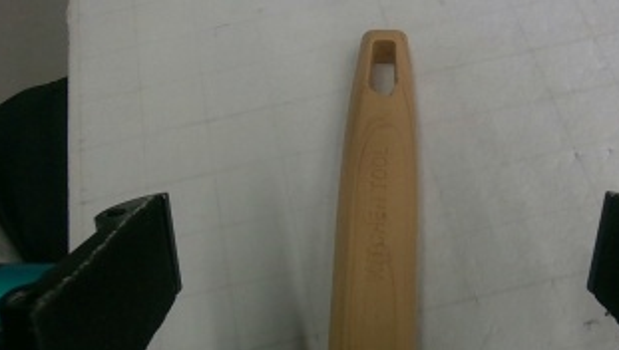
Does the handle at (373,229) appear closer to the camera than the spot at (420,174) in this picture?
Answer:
Yes.
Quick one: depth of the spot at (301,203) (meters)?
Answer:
0.141 meters.
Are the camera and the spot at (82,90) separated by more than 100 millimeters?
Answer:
Yes.
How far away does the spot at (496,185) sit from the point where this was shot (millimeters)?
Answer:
135 millimeters.
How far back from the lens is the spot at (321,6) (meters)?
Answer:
0.169 meters.
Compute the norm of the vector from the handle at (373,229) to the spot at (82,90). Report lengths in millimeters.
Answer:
123 millimeters.
